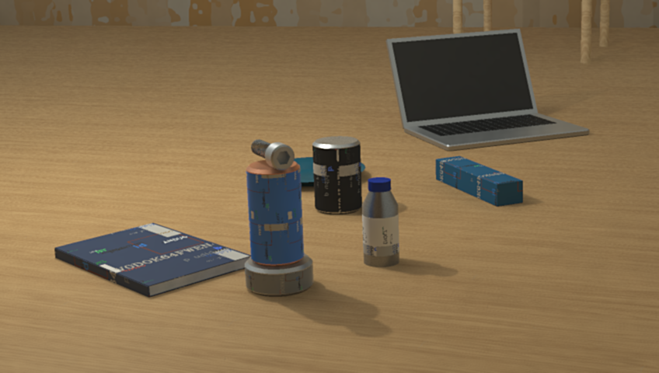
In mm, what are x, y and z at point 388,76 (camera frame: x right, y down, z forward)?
(166, -307, 3026)

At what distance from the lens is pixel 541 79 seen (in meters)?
2.874

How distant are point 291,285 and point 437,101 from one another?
105.6cm

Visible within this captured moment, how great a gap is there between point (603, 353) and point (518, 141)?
1.034 m

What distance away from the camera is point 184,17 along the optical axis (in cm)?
462.5

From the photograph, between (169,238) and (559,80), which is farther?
(559,80)

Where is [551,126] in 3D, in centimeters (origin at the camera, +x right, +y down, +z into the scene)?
(45.2, -12.3, 221.0)

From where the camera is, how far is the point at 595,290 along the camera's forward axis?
1305 millimetres

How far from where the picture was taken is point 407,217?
5.378ft

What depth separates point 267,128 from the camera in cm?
236.0

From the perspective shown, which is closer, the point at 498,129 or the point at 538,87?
the point at 498,129

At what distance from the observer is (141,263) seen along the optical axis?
4.673ft

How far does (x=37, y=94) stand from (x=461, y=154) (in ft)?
4.564

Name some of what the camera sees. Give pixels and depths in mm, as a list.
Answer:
- laptop [469,91]: 2321 mm
- bottle [380,224]: 1403 mm

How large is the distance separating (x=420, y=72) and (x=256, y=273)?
3.516 feet

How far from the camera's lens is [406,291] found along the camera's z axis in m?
1.324

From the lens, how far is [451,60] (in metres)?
2.324
